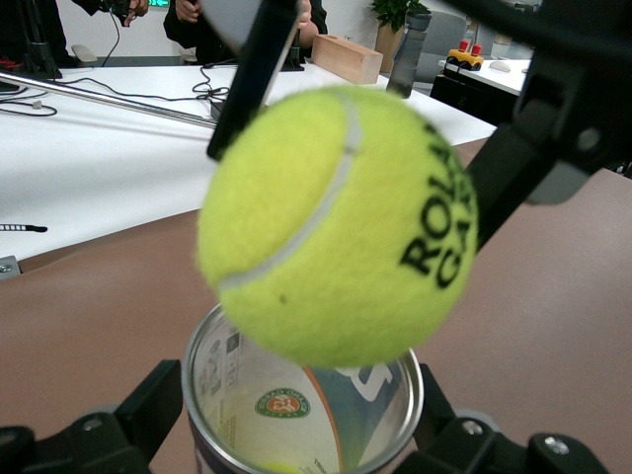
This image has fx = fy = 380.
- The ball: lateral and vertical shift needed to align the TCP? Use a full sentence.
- Aligning the claw with the ball in the gripper's own frame takes 0.6 inches right and 2.9 inches up.
